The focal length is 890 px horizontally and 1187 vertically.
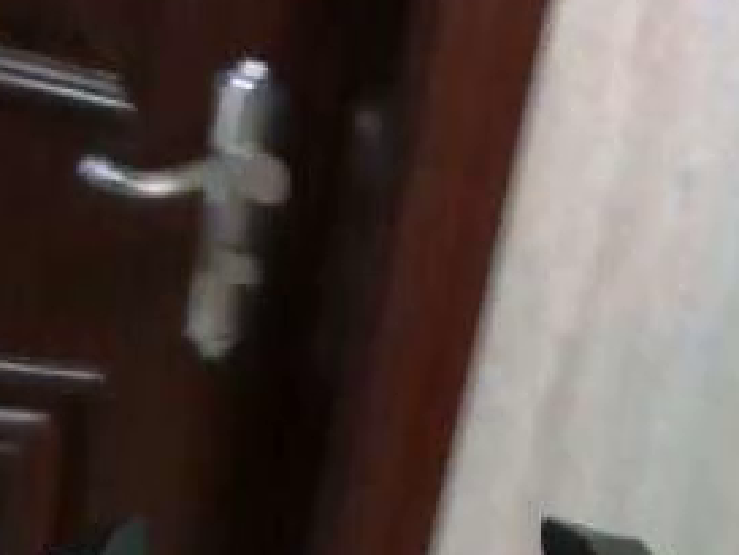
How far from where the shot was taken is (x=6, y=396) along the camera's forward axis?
0.549 meters

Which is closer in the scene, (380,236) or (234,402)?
(380,236)

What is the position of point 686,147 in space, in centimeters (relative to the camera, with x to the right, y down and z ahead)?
(21.5, -6.7, 61.9)

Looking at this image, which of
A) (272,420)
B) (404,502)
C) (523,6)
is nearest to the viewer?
(523,6)

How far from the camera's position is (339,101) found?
55.8 centimetres

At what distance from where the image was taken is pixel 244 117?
565mm

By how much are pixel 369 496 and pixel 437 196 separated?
0.142m

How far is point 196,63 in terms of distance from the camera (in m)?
0.554

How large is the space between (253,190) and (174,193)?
0.051 metres

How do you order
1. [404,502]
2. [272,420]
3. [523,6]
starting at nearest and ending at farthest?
[523,6]
[404,502]
[272,420]

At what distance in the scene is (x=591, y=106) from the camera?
0.577 meters

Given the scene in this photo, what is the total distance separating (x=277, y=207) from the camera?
23.08 inches

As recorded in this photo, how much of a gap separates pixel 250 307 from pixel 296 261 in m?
0.042

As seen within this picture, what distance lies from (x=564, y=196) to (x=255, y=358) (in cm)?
22.2

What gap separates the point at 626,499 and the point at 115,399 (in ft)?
1.235

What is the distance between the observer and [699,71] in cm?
60.9

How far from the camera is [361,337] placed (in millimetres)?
526

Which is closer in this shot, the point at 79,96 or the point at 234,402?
the point at 79,96

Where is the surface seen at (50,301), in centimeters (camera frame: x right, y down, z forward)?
(-20.3, 1.2, 54.6)

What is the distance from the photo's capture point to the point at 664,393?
0.665m

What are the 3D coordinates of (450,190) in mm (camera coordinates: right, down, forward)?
(46, -38, 515)

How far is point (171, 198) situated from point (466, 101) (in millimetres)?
194
